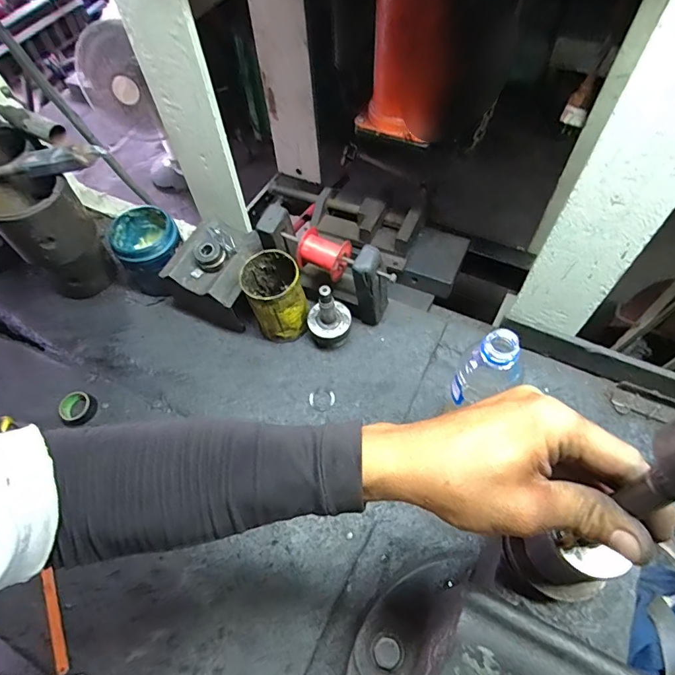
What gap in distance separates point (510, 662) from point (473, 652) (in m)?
0.025

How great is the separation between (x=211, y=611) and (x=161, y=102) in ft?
2.459

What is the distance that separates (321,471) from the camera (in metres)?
0.248

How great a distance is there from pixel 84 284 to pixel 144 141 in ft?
6.984

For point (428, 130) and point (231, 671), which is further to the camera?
point (428, 130)

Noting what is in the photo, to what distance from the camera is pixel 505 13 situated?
689 millimetres

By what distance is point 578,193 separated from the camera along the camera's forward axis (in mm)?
527

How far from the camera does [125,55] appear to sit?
1680 millimetres

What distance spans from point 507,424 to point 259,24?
3.173ft

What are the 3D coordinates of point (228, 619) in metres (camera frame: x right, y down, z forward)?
(-0.114, 0.298, 0.462)

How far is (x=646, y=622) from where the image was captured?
1.231 feet

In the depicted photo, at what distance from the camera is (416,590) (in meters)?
0.428

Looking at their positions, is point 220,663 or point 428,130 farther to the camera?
point 428,130

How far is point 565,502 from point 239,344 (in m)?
0.492

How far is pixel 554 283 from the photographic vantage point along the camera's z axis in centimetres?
65.3

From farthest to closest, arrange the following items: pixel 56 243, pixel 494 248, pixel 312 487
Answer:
pixel 494 248, pixel 56 243, pixel 312 487

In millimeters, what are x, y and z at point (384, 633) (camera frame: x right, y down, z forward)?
(45, 280, 412)

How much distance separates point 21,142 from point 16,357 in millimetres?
307

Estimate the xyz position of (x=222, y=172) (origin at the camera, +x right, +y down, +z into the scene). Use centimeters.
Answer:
(-21.2, -30.3, 82.2)

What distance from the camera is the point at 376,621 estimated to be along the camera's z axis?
1.385 feet

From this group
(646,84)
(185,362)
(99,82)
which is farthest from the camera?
(99,82)

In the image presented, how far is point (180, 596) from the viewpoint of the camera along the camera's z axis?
1.566 ft

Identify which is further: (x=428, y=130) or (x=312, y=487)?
(x=428, y=130)
